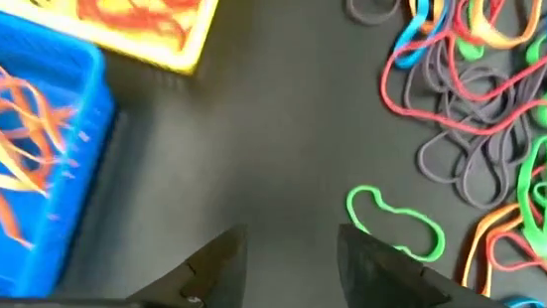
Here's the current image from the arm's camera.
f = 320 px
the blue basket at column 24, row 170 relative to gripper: left 14 cm, up 0 cm and forward 7 cm
